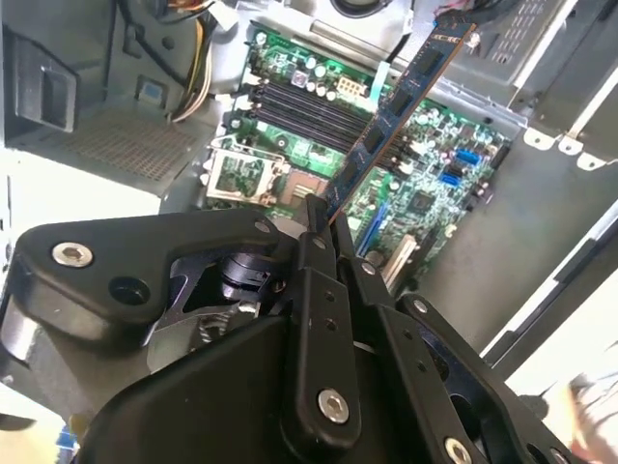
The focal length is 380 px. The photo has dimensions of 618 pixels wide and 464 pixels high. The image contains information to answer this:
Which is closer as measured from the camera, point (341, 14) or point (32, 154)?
point (32, 154)

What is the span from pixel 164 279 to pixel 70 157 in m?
0.186

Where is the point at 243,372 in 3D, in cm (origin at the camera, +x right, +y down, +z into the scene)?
(-1.2, 2.6, 6.9)

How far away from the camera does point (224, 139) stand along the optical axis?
0.328 meters

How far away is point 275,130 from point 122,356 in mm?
295

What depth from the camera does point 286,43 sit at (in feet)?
1.000

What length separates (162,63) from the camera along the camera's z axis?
320mm

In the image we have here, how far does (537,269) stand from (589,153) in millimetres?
103

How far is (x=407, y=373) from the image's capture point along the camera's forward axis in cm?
7.6

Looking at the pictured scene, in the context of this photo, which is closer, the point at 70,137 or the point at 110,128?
the point at 70,137

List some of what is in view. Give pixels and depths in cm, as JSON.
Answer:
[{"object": "ram", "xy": [401, 107], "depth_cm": 13.7}, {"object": "green motherboard", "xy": [425, 193], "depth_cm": 37.0}]

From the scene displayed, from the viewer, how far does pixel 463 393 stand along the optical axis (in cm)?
9.5

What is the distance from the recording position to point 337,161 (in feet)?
1.163

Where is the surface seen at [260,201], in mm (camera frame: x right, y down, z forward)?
(-46, -29, 368)

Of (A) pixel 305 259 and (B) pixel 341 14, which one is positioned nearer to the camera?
(A) pixel 305 259

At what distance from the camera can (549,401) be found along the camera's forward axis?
0.553 meters

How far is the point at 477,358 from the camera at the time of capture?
0.102m

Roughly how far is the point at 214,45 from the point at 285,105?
75 millimetres
